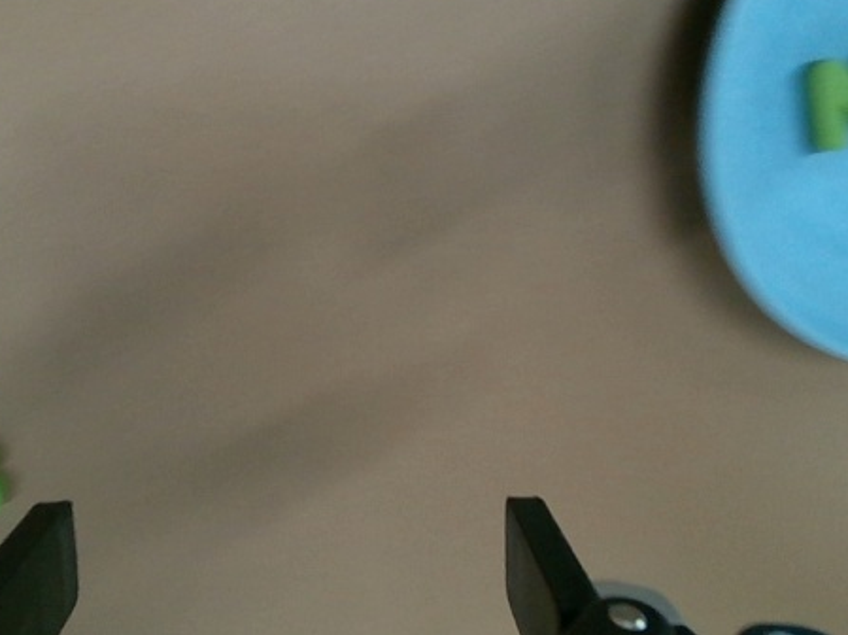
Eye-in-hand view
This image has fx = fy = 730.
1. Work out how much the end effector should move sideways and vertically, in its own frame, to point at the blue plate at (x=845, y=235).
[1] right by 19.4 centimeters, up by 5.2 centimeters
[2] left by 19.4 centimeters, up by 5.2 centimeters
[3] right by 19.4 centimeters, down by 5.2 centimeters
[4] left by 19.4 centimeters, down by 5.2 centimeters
[1]
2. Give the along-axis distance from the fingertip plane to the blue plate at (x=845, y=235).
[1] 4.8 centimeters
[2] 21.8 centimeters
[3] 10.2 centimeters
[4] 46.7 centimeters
[3]
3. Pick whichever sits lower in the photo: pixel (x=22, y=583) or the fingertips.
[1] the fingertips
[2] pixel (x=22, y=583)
[2]
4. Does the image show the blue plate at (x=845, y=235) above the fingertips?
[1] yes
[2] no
[1]
